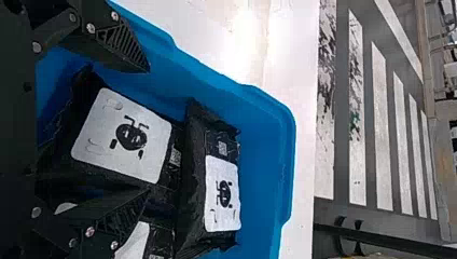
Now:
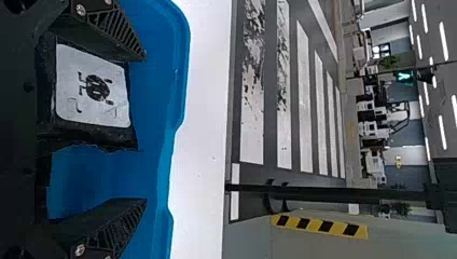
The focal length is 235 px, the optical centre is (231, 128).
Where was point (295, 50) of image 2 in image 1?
[370, 73]
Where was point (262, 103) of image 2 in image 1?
[333, 133]
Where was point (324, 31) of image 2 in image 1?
[405, 49]
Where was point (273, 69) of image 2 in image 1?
[345, 96]
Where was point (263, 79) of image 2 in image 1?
[334, 107]
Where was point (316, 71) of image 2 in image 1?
[395, 95]
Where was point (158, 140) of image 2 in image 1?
[267, 237]
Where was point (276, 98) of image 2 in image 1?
[348, 127]
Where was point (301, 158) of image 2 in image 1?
[378, 193]
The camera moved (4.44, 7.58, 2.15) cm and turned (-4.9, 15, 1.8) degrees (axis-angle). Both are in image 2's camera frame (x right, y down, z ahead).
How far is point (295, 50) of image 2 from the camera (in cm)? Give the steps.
Same point in image 1: (370, 73)
Lens distortion: small
Without the rotation = (370, 73) rotated by (4.9, -15, -1.8) degrees = (297, 55)
Disparity in y = 55 - 50 = 5 px, too small to triangulate
Depth by eye: about 336.9 cm
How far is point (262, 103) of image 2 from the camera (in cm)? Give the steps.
Same point in image 1: (333, 133)
Lens distortion: small
Without the rotation = (333, 133) rotated by (4.9, -15, -1.8) degrees = (266, 111)
Disparity in y = 111 - 103 = 8 px, too small to triangulate
Depth by eye: about 227.7 cm
